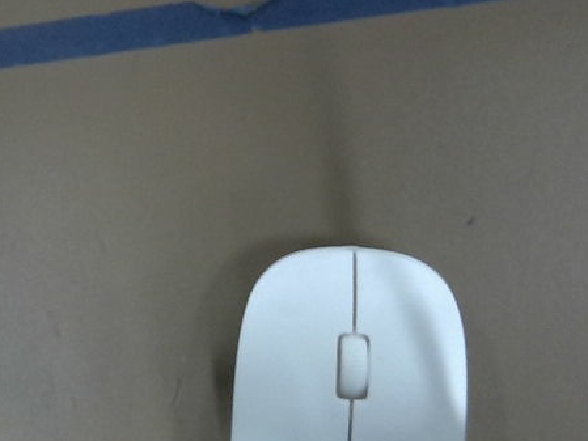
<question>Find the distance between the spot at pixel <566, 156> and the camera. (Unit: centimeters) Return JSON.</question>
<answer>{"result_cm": 16.2}</answer>
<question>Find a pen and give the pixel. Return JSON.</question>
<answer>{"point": null}</answer>
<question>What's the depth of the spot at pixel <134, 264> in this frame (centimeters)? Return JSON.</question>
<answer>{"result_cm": 16.4}</answer>
